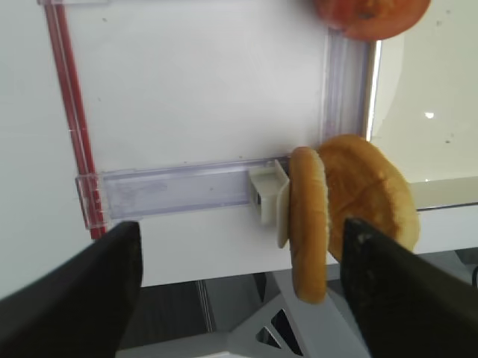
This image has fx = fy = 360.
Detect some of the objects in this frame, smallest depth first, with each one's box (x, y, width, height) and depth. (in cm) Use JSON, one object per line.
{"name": "brown toy bread slice", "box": [289, 147, 40, 157], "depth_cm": 17.8}
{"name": "red tomato", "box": [315, 0, 115, 40], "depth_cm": 19.9}
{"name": "brown toy bread slice", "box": [318, 135, 102, 126], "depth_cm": 20.7}
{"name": "red strip", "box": [44, 5, 62, 234], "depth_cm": 21.5}
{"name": "clear plastic tray", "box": [42, 0, 328, 230], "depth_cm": 23.6}

